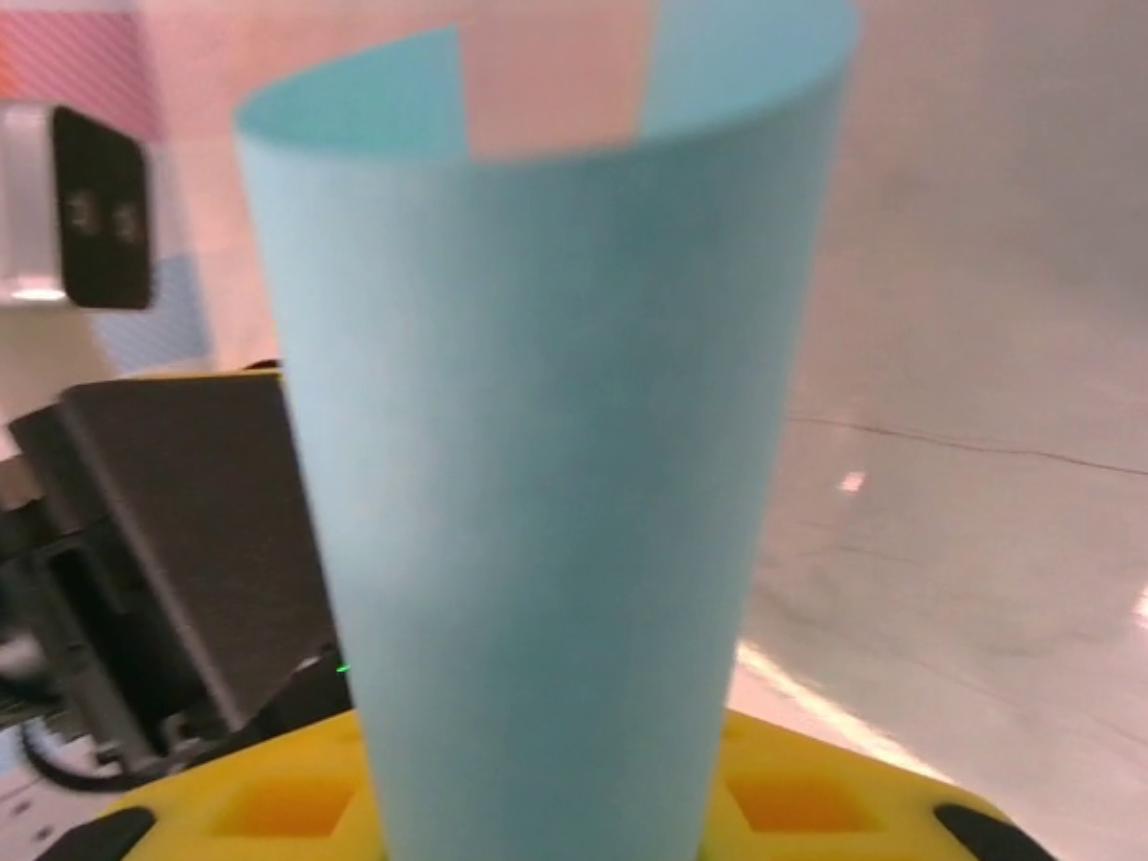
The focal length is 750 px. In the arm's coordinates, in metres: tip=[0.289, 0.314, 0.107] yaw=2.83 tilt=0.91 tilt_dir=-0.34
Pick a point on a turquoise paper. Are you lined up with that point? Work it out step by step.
Turquoise paper: at (538, 347)
Going straight down, the gripper lands at: (927, 493)
Offset right in the picture ≈ 0.028 m (as if seen from straight overhead; perspective puts the point's pixel left of the landing spot)
Offset up in the picture ≈ 0.059 m
Picture right, in the arm's axes = (cos(yaw), sin(yaw)) = (cos(2.83), sin(2.83)) = (-0.952, 0.307)
Picture up, in the arm's axes = (-sin(yaw), cos(yaw)) = (-0.307, -0.952)
Move = offset right * picture right + offset up * picture up = 0.028 * (-0.952, 0.307) + 0.059 * (-0.307, -0.952) = (-0.045, -0.048) m
Goal = tip + move = (0.289, 0.314) + (-0.045, -0.048) = (0.244, 0.266) m
Length of the move = sqrt((-0.045)^2 + (-0.048)^2) = 0.066 m
Lined up (within 0.02 m)? 0.066 >= 0.02, so no
